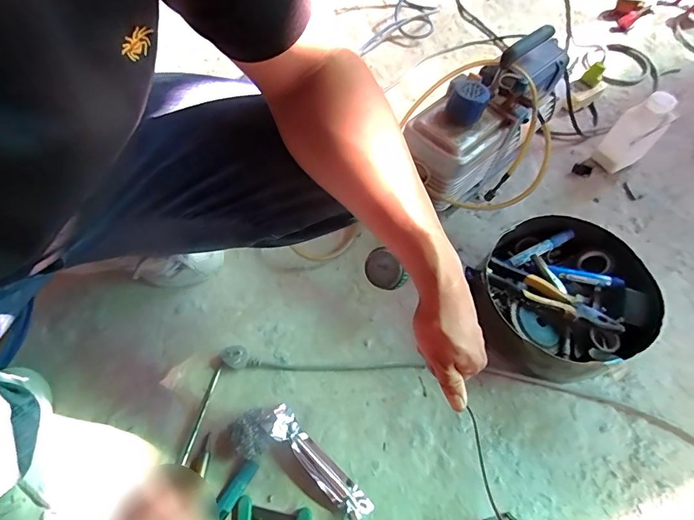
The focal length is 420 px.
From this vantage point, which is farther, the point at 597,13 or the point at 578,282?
the point at 597,13

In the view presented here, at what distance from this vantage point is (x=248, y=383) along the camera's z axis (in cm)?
62.6

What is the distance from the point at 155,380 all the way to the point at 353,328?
1.034 feet

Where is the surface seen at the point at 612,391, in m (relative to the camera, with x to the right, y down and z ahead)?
(0.390, 0.195, 0.656)

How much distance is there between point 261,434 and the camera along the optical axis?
1.861 feet

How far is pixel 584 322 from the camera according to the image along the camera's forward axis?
635mm

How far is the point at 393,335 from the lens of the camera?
0.668 meters

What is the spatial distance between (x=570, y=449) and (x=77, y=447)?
2.258 ft

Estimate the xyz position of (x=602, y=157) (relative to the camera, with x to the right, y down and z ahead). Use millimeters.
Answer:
(510, -206, 891)

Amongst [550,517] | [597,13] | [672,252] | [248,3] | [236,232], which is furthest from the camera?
[597,13]

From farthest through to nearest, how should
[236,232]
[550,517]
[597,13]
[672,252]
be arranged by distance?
[597,13]
[672,252]
[550,517]
[236,232]

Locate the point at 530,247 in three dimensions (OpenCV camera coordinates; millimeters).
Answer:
(294, -20, 706)

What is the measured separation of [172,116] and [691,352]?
823 mm

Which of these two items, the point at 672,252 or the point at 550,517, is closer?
the point at 550,517

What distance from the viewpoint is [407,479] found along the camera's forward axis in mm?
564

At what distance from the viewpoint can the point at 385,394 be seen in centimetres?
62.3

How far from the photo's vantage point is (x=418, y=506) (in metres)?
0.552

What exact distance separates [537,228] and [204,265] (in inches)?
22.52

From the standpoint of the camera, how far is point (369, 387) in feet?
2.052

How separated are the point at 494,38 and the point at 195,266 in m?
0.952

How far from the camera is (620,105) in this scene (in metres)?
1.035

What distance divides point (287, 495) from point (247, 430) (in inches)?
3.87
